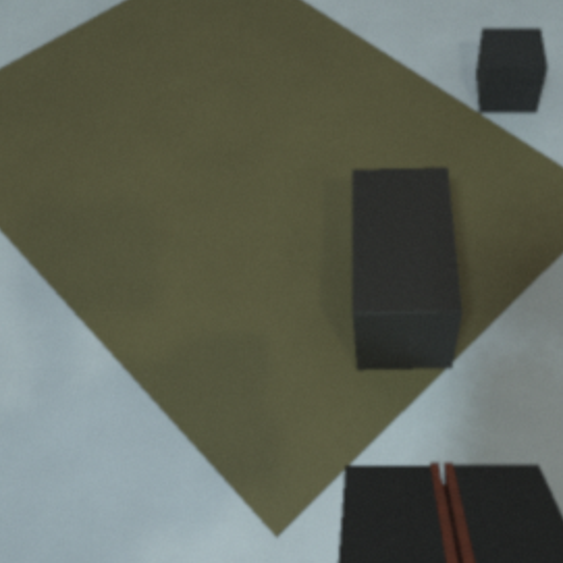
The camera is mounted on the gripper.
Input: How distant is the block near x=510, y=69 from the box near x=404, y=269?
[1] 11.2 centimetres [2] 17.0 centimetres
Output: 2
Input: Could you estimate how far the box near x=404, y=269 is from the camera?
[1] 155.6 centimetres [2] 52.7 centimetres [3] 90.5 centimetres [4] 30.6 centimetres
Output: 4
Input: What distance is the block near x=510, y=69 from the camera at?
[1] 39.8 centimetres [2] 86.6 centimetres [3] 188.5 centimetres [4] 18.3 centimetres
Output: 1
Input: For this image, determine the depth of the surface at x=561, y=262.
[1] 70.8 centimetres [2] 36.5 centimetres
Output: 2
